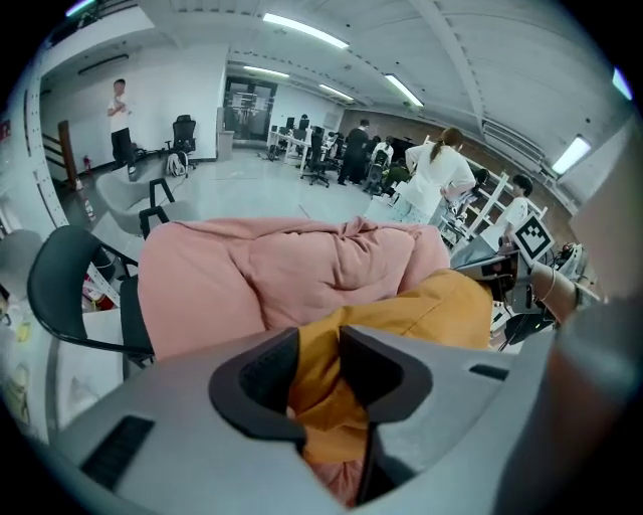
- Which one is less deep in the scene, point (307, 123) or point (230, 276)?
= point (230, 276)
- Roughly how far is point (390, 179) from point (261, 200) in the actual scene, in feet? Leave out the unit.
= 9.3
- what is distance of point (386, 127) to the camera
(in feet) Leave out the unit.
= 12.0
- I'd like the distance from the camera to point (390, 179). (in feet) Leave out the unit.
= 10.1
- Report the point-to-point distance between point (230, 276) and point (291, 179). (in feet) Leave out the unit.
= 10.8
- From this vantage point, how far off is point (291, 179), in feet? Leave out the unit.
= 9.8
